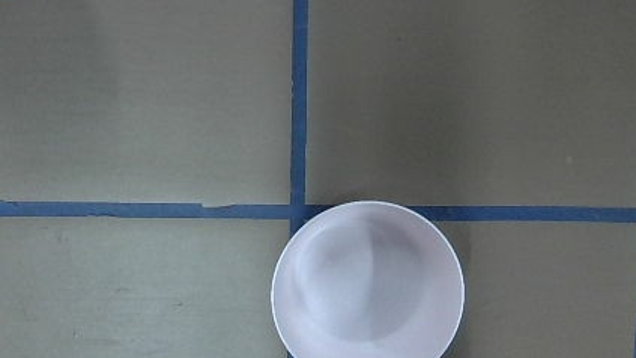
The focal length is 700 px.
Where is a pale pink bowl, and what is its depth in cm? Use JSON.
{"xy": [367, 297], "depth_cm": 47.0}
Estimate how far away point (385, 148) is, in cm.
46.3
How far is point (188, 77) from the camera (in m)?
0.46
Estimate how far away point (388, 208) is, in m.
0.44
